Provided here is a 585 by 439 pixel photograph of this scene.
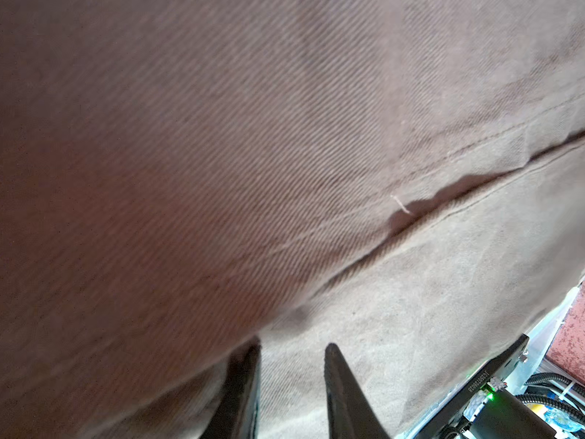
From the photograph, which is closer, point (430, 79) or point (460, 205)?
point (430, 79)

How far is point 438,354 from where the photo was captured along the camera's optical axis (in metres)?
0.192

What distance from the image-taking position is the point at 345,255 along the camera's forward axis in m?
0.095

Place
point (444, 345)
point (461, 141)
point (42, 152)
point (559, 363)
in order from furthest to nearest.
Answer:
point (559, 363), point (444, 345), point (461, 141), point (42, 152)

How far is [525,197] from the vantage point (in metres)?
0.150

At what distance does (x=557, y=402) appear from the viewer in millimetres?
468

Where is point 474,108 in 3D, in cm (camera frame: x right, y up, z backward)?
(7.1, 4.0, -9.5)

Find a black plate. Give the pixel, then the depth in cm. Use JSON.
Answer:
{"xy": [495, 364], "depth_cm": 29.0}

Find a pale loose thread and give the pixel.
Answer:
(400, 205)

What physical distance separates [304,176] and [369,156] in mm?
24

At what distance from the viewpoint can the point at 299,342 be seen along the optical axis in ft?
0.347

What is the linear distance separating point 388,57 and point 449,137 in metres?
0.043

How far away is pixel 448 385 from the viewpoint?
0.244m

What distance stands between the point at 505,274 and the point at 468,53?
0.598 ft

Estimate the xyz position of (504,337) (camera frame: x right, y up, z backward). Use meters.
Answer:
(0.237, -0.123, -0.275)

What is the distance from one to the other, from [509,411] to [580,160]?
0.781 ft

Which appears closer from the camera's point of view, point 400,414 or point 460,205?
point 460,205

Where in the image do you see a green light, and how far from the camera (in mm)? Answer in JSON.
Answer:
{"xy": [490, 396], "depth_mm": 268}

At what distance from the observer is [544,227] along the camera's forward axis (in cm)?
18.9

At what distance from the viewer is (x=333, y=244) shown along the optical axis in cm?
9.0
